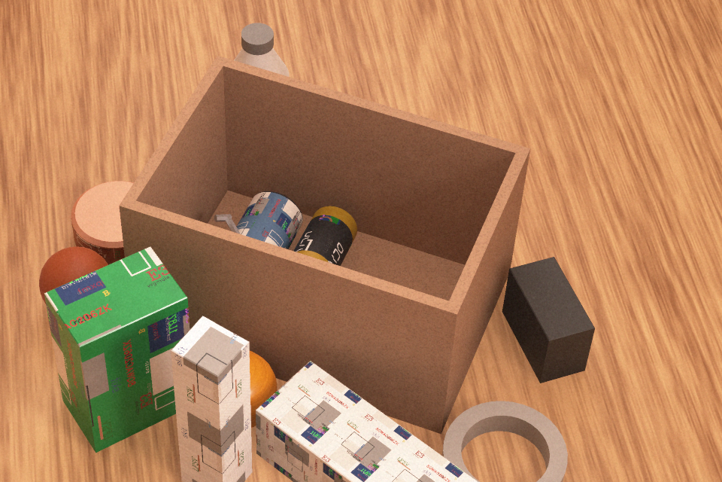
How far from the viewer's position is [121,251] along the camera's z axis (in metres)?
1.52

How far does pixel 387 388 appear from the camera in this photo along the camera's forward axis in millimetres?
1413

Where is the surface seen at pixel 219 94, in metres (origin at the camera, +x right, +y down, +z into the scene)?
(-0.130, -0.134, 1.497)

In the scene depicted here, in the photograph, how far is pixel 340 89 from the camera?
171.0 centimetres

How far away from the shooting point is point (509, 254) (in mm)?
1513

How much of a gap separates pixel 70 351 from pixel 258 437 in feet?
0.59

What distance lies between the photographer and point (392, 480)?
132.0 cm

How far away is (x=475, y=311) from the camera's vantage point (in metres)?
1.41

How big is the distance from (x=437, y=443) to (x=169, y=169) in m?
0.34

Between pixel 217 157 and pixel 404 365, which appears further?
pixel 217 157

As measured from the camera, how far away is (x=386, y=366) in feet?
4.56

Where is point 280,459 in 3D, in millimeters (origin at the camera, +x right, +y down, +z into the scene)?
(-69, 186, 1386)

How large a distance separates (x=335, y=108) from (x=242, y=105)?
9.7 cm

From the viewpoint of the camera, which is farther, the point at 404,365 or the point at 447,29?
the point at 447,29

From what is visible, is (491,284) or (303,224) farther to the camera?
(303,224)

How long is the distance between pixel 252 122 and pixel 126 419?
308 mm

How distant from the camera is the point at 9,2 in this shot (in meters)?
1.78
